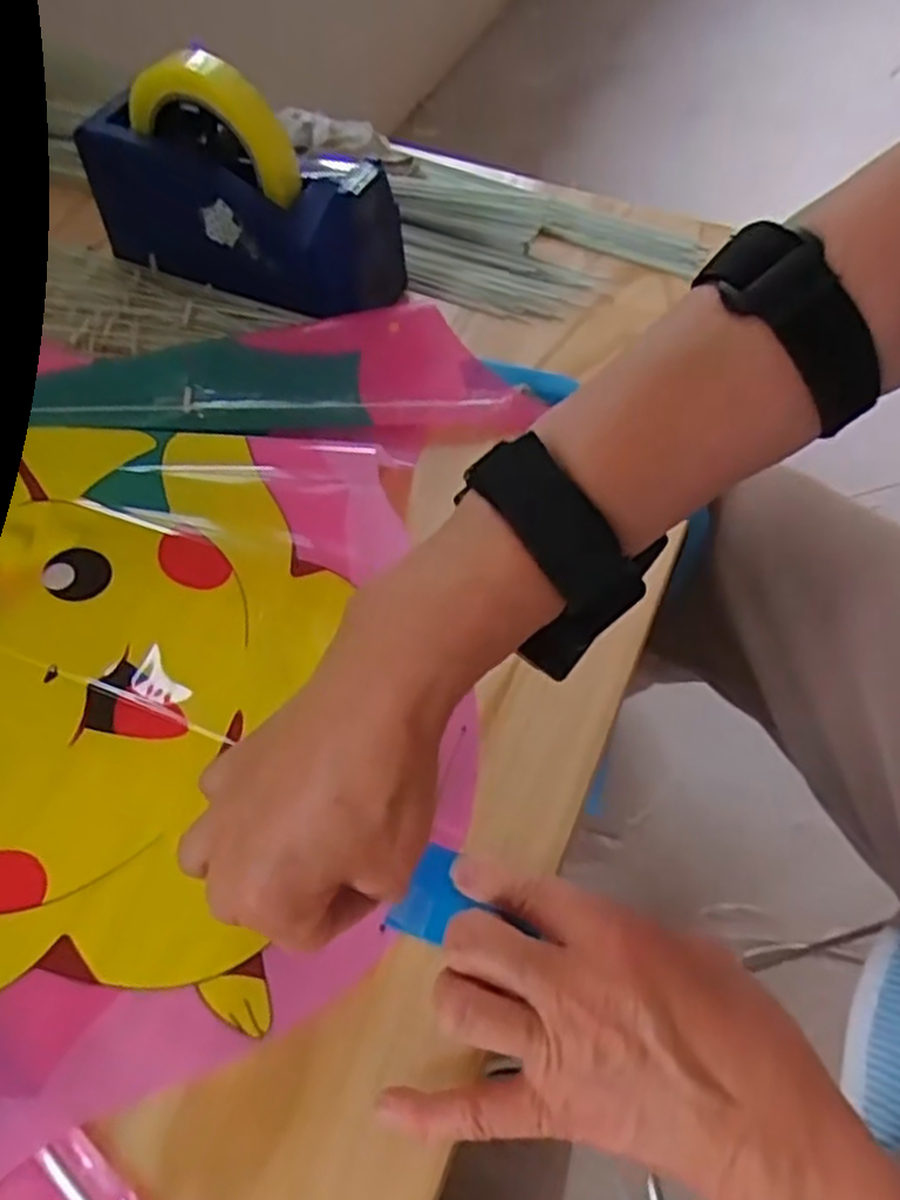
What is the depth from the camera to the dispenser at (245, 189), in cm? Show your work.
Opposite edges: (96, 111), (391, 306)
Physical size parallel to the image plane ≈ 22.3 cm
Size in the image = √((391 − 96)² + (306 − 111)²) = 354 px
Focal length ≈ 800 px
Depth = focal length × physical size / size in the image = 800 × 22.3 / 354 = 50.4 cm
